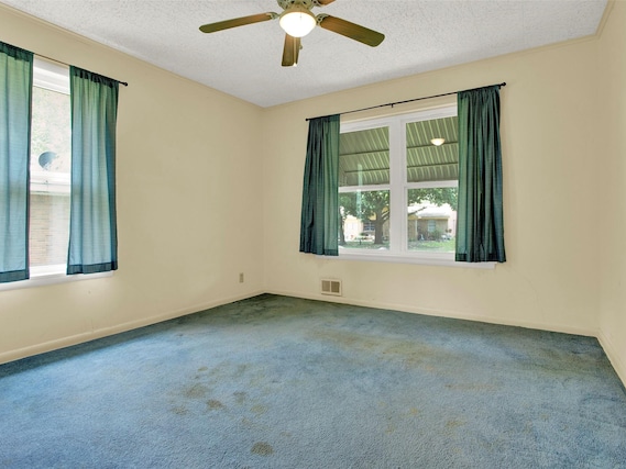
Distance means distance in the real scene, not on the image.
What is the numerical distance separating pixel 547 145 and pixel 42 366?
471cm

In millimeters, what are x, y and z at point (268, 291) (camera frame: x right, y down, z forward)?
(-661, 851, 5108)

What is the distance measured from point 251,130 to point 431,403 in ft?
13.5

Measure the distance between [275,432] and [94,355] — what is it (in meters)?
1.85

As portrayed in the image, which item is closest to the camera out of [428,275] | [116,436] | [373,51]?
[116,436]

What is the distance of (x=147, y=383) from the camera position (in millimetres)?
2262

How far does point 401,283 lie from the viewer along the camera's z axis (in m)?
4.14

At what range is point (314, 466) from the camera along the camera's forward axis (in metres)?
1.52

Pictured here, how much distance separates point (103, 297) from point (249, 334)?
1407 mm

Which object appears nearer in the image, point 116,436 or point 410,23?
point 116,436

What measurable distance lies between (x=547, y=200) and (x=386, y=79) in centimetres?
217

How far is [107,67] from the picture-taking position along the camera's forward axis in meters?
3.19

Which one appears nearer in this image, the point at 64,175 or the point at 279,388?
the point at 279,388

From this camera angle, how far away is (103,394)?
211 cm

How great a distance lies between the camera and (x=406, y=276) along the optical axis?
410cm

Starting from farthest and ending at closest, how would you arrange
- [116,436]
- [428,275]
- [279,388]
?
[428,275], [279,388], [116,436]

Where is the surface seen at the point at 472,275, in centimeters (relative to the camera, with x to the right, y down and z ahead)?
(170, 43, 373)

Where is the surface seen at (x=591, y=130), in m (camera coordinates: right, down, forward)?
(2.51, -0.94, 3.18)

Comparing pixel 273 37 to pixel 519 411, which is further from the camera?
pixel 273 37

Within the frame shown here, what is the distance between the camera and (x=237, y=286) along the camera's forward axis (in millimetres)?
4687

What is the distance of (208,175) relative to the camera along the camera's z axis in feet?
13.9

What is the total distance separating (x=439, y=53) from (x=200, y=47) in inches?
91.3

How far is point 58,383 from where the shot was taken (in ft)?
7.35
